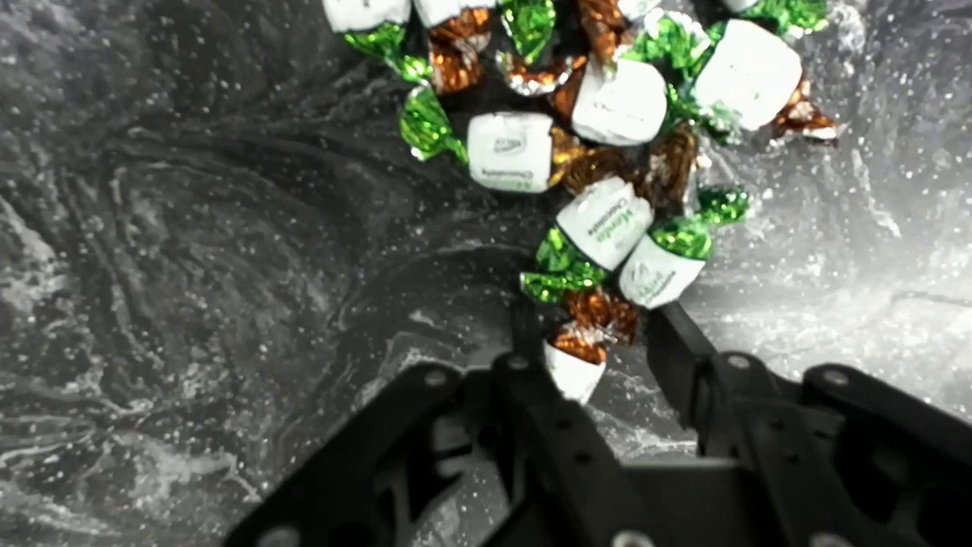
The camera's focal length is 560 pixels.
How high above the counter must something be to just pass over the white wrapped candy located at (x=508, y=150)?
0.6 inches.
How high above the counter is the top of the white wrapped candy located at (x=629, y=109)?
0.6 inches.
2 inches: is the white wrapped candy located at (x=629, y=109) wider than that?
No.
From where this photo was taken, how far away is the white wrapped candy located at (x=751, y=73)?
5.2 inches.
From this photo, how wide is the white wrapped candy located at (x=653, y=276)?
0.7 inches.
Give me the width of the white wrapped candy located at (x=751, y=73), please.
0.9 inches.
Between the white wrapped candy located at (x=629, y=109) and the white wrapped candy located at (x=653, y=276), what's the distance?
1.7 inches.
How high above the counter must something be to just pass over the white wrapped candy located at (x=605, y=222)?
0.7 inches.
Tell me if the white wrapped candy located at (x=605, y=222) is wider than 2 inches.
No.
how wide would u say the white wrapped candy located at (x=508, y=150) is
0.8 inches.
